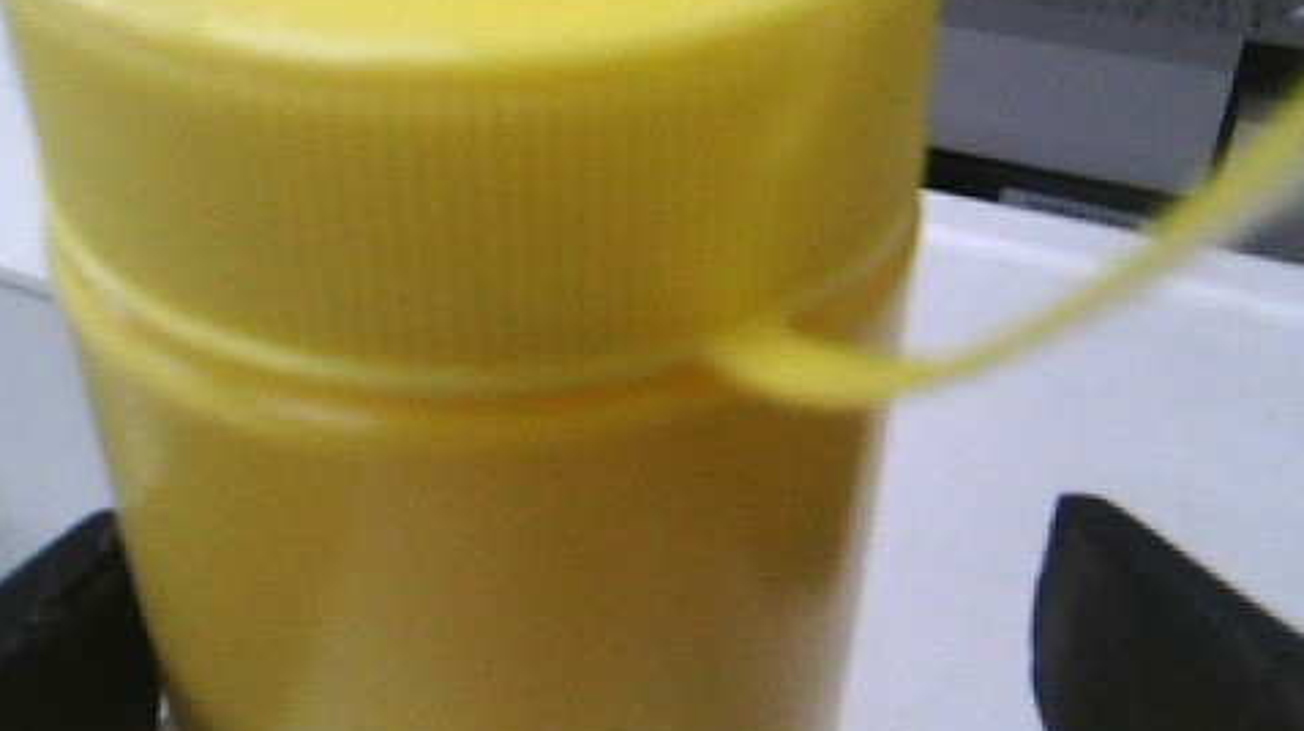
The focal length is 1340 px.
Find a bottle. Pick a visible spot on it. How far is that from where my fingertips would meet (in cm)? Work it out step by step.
Where the fingertips would meet: pixel (632, 604), depth ≈ 11.7 cm
Bottle: pixel (476, 9), depth ≈ 6.4 cm
Ahead = object depth - fingertip depth = 6.4 - 11.7 = -5.3 cm
Right of the fingertips ≈ -0.9 cm
Down from the fingertips ≈ -4.3 cm
Total distance = √(ahead² + right² + down²) = √((-5.3)² + (-0.9)² + (-4.3)²) = 6.9 cm
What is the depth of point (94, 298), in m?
0.075
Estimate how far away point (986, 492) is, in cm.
26.9
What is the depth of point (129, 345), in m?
0.074
